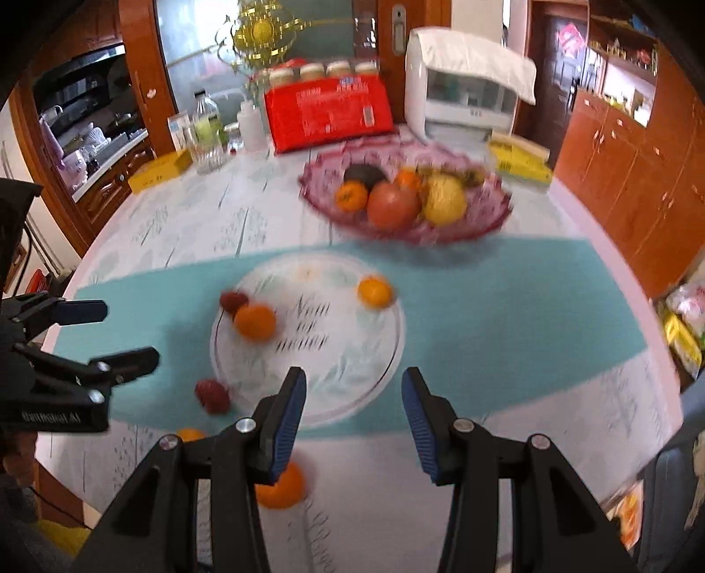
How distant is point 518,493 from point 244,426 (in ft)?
0.293

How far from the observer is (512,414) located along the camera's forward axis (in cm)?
20.4

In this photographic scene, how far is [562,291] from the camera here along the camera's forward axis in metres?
0.283

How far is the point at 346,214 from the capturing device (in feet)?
1.088

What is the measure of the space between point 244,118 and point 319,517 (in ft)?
2.436

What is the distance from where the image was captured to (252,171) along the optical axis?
48.7 centimetres

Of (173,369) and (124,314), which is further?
(124,314)

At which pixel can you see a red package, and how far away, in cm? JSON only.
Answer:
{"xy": [326, 106], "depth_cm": 46.7}

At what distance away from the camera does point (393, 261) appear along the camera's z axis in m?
0.317

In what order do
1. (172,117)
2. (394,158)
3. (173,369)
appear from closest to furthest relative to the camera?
(173,369)
(394,158)
(172,117)

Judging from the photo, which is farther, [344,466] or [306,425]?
[306,425]

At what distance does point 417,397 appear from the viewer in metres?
0.095

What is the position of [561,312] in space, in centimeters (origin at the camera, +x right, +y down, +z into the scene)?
(26.0, 1.1, 26.4)

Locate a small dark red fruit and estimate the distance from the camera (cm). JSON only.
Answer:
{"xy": [232, 301], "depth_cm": 26.0}

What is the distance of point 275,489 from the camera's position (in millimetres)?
151

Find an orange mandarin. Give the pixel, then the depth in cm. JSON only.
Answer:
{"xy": [254, 322], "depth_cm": 23.6}

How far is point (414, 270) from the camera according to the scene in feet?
1.013

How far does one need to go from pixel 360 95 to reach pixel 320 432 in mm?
635

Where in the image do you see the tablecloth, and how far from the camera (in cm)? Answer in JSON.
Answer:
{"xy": [507, 309], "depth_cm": 27.2}

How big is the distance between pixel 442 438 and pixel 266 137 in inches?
28.85

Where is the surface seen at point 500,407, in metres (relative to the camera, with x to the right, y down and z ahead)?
(0.137, 0.097, 0.209)
